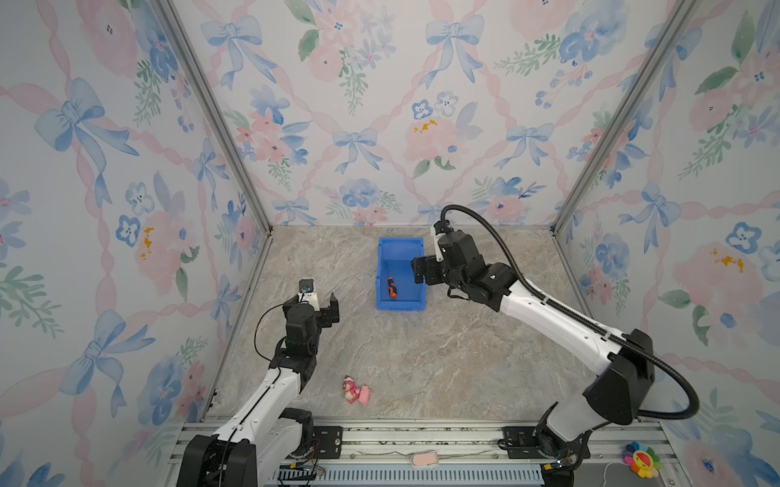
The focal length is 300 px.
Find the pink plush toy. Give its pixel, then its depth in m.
(354, 394), 0.799 m
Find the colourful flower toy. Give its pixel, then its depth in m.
(644, 460), 0.715 m
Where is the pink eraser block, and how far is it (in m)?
(420, 459), 0.705 m
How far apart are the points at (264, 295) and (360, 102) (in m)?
0.690
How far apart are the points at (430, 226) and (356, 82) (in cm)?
59.4
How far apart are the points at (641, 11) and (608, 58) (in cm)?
9.9
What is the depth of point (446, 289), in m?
1.047
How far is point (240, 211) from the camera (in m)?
1.078
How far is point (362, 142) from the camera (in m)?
0.983
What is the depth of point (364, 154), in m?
1.017
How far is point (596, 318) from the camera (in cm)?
102.4
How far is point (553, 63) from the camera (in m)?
0.806
